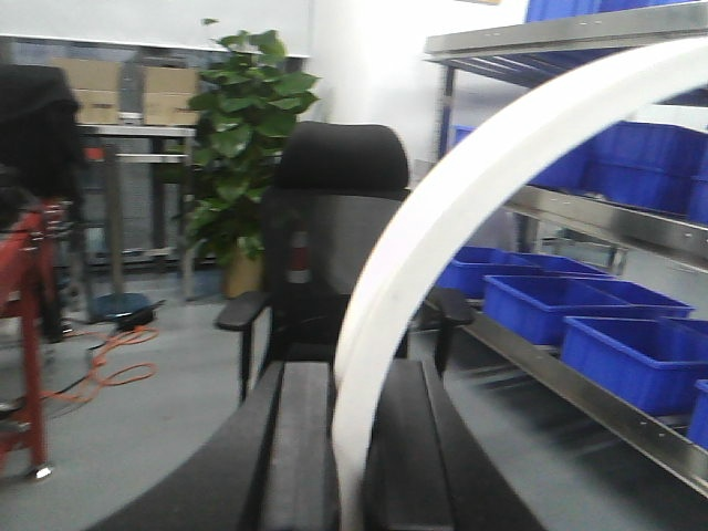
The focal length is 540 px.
Q: Which sits in front relative to the camera, the white curved PVC pipe near column 443, row 209 or the surface at column 630, row 313?
A: The white curved PVC pipe near column 443, row 209
Q: closer to camera: the potted plant near column 242, row 123 or the surface at column 533, row 435?
A: The surface at column 533, row 435
Q: Calculate the distance from the white curved PVC pipe near column 443, row 209 to the potted plant near column 242, row 123.
A: Approx. 253 centimeters
Q: Give the depth of the surface at column 481, row 479 relative to the camera.
A: Approx. 7 centimeters
